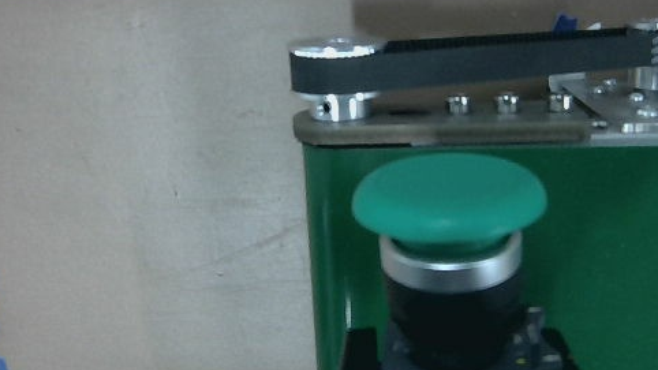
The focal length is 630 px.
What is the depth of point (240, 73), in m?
0.241
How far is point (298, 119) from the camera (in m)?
0.180
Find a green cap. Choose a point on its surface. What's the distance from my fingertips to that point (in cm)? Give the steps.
Where the fingertips would meet: pixel (451, 367), depth ≈ 16.0 cm
Green cap: pixel (445, 205), depth ≈ 13.2 cm
Ahead = object depth - fingertip depth = 13.2 - 16.0 = -2.8 cm
Right of the fingertips ≈ -0.3 cm
Down from the fingertips ≈ -4.4 cm
Straight-line distance = √(ahead² + right² + down²) = √((-2.8)² + (-0.3)² + (-4.4)²) = 5.2 cm
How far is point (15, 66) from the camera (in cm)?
23.9
